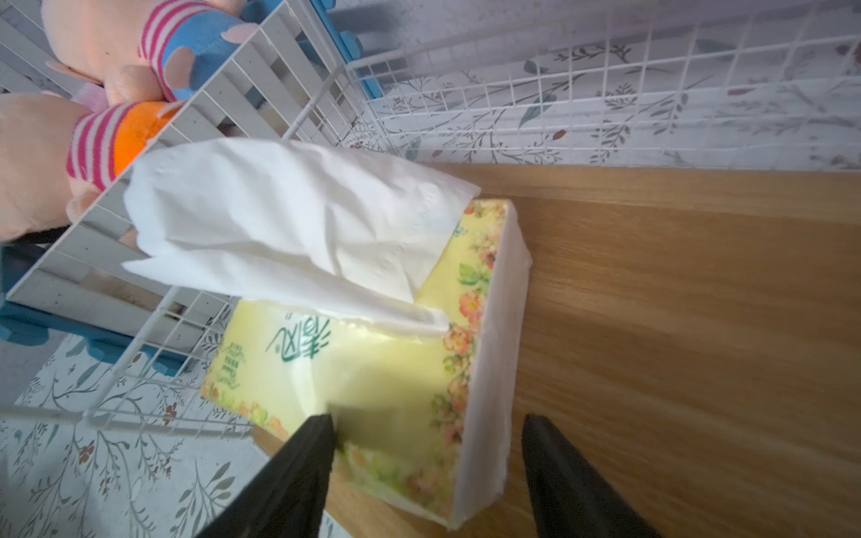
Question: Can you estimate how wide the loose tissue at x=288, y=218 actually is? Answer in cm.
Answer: 5.7 centimeters

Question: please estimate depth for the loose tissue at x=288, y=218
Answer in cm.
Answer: 10.8 centimeters

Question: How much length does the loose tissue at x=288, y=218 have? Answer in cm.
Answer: 11.2 centimeters

